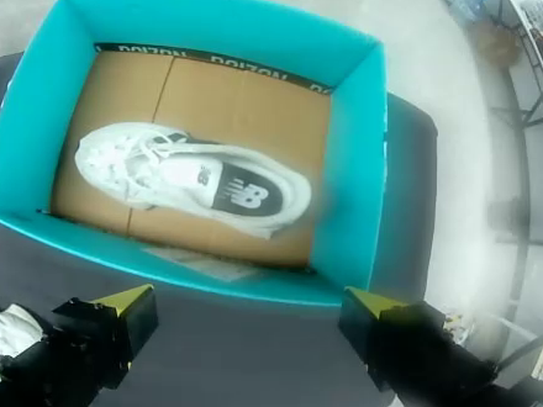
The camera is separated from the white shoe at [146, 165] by 26 cm.
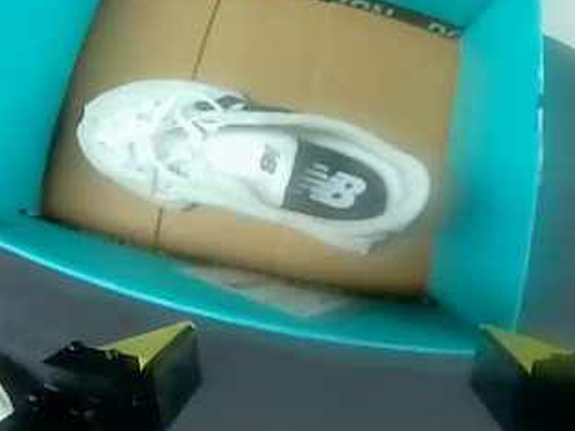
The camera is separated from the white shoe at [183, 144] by 26 cm.
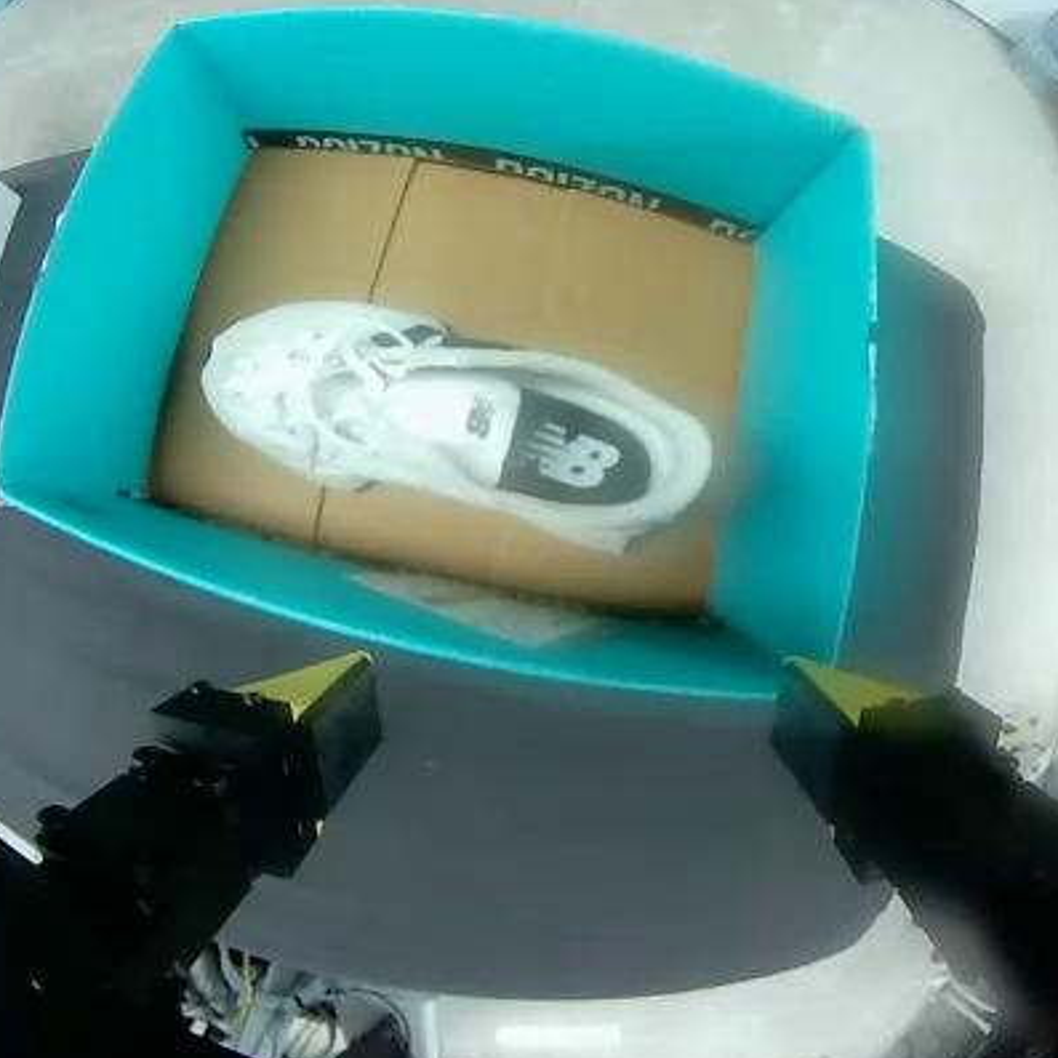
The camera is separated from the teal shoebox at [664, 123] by 27 cm.
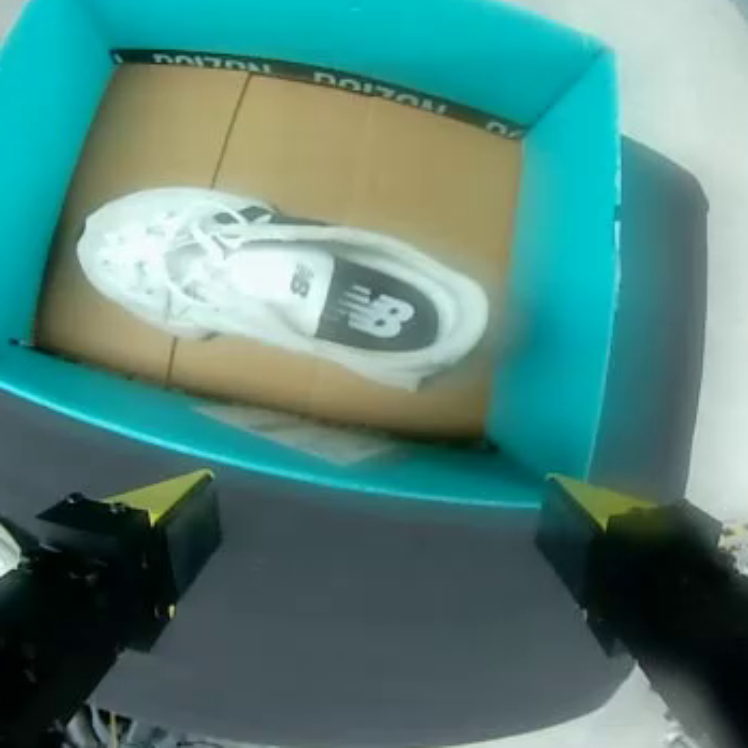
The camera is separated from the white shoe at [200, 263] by 26 cm.
